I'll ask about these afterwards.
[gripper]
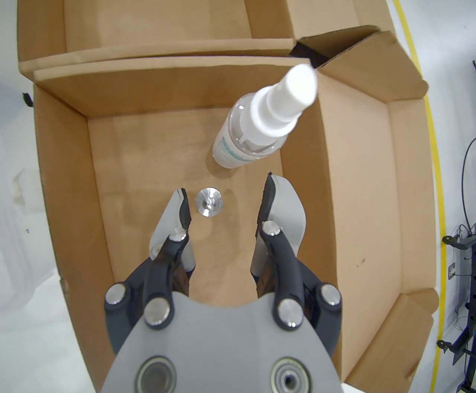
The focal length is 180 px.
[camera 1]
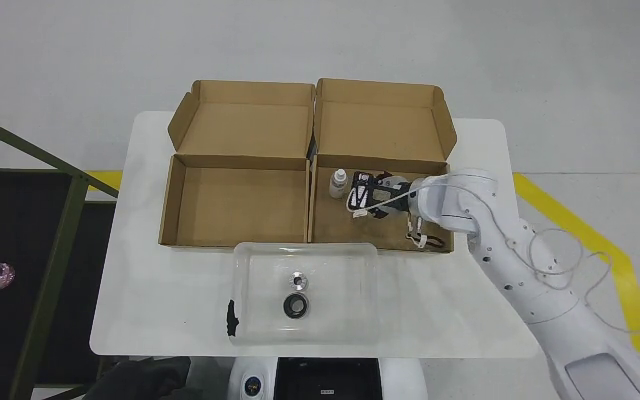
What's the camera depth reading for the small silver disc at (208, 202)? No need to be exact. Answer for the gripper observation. approximately 20 cm
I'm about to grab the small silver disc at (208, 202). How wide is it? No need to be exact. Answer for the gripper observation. approximately 3 cm
